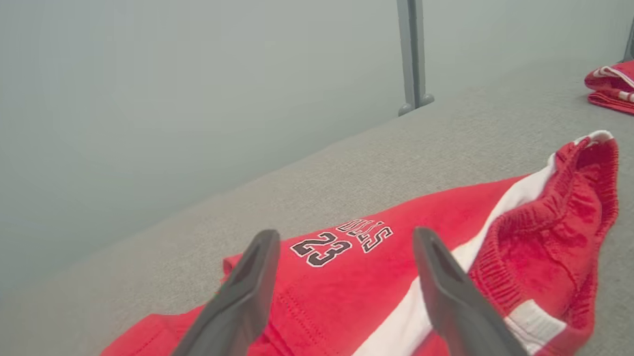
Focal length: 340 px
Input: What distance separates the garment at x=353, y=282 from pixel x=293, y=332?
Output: Looks like 1.7 inches.
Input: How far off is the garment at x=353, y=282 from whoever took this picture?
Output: The garment at x=353, y=282 sits about 7.7 inches away.
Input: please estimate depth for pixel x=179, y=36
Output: The camera is 22.4 inches from pixel x=179, y=36.
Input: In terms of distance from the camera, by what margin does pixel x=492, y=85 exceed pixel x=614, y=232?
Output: 11.2 inches farther.
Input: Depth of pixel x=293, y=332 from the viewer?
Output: I'd estimate 7.0 inches.
